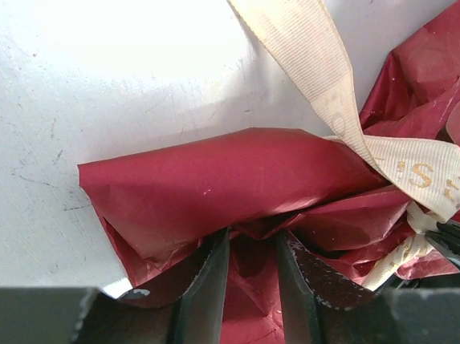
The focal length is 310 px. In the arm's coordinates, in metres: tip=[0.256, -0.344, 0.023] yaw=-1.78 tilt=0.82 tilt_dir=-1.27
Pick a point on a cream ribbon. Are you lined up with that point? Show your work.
Cream ribbon: at (296, 30)
Where the gripper would land if lowered straight down: (249, 240)
Error right in the picture ~ 0.021 m
Error up in the picture ~ 0.089 m
Picture right, in the arm's axes = (cos(yaw), sin(yaw)) = (cos(-1.78), sin(-1.78)) = (-0.208, -0.978)
Picture up, in the arm's axes = (-sin(yaw), cos(yaw)) = (0.978, -0.208)
Move = error right * picture right + error up * picture up = 0.021 * (-0.208, -0.978) + 0.089 * (0.978, -0.208) = (0.083, -0.039) m
New position = tip + move = (0.256, -0.344) + (0.083, -0.039) = (0.339, -0.383) m
Distance to move = sqrt(0.083**2 + (-0.039)**2) = 0.092 m
Lined up (within 0.02 m)? 0.092 >= 0.02, so no
